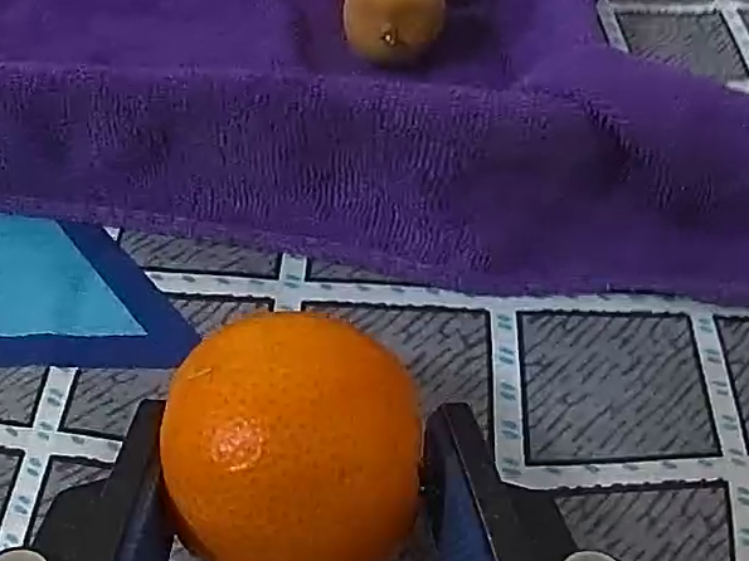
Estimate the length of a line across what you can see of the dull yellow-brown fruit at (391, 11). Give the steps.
True span ≈ 2.5 cm
Edges: (344, 11), (444, 11)
Span in pixels = 444 − 344 = 100 px
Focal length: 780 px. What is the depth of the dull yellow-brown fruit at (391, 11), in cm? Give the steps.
Distance = focal length × true span / span in pixels = 780 × 2.5 / 100 = 19.5 cm
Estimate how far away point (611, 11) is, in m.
0.221
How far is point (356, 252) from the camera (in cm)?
15.7
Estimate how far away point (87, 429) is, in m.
0.137
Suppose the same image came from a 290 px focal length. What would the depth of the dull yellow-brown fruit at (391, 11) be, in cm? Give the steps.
Distance = focal length × true span / span in pixels = 290 × 2.5 / 100 = 7.2 cm
